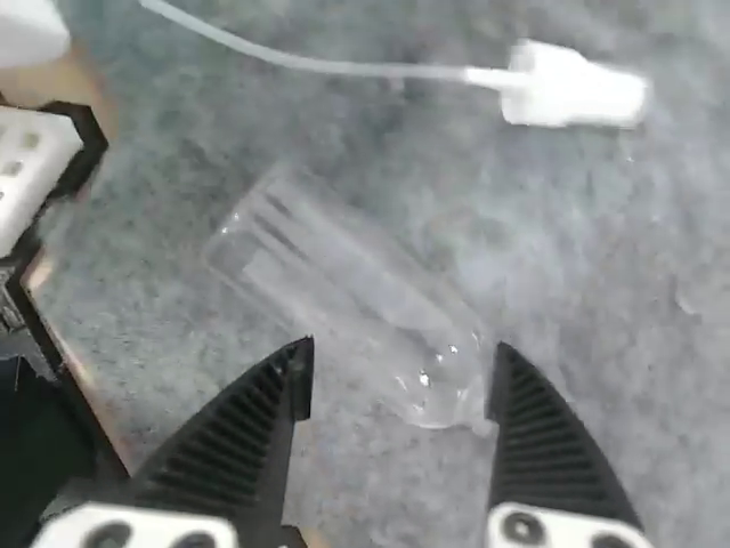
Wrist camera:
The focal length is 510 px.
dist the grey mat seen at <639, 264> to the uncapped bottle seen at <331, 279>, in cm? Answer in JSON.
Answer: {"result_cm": 10.9}
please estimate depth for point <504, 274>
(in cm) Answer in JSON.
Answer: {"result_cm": 18.1}
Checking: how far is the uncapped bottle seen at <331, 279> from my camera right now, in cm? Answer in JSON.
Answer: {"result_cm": 18.0}
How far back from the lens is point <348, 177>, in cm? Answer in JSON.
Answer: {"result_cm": 17.0}
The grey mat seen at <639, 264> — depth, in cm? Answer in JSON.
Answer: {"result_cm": 18.3}
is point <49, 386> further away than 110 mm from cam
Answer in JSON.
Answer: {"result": true}
